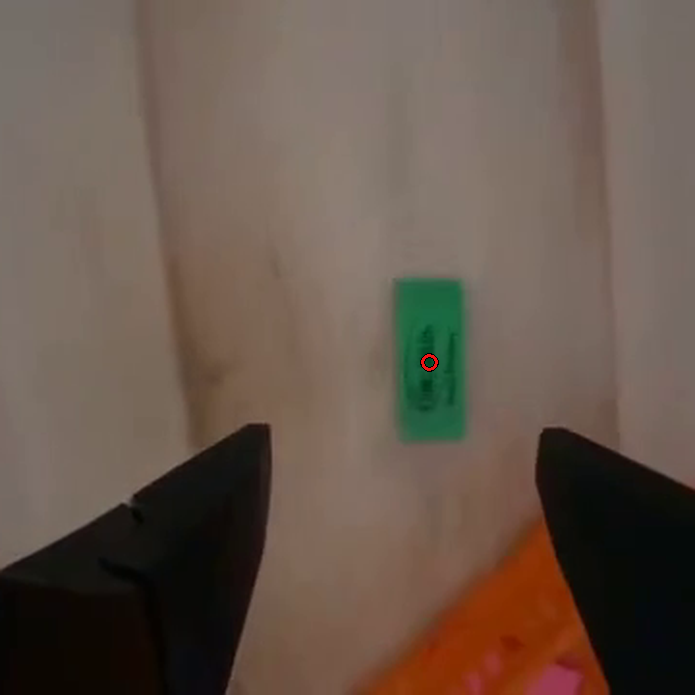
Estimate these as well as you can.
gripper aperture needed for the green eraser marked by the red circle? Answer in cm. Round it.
2
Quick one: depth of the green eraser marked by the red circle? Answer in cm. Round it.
20
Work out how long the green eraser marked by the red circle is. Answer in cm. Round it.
5
